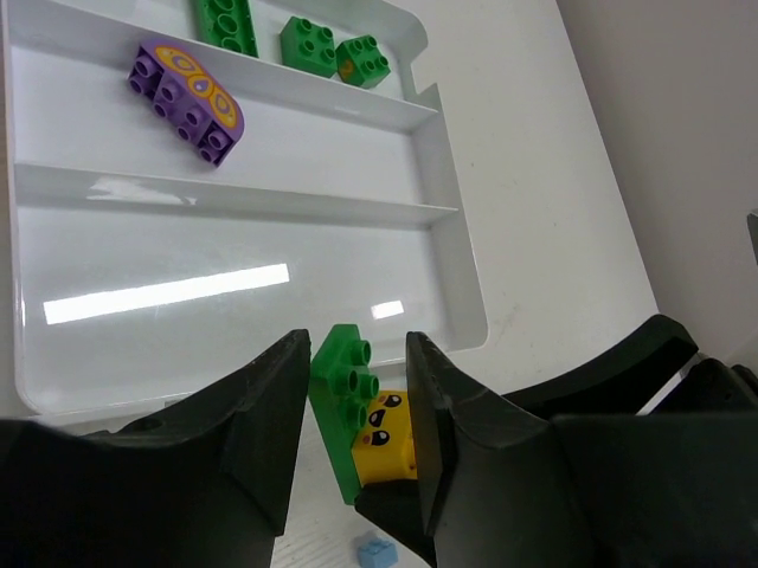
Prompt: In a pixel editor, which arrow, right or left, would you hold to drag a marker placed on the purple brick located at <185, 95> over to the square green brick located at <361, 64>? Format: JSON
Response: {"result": "right"}

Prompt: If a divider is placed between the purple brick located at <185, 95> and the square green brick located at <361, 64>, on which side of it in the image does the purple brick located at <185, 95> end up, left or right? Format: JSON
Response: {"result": "left"}

